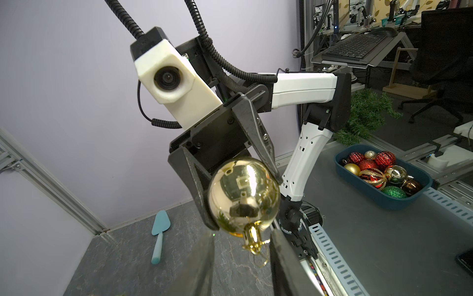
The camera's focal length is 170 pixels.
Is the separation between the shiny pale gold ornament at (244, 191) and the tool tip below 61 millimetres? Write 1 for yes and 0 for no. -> 1
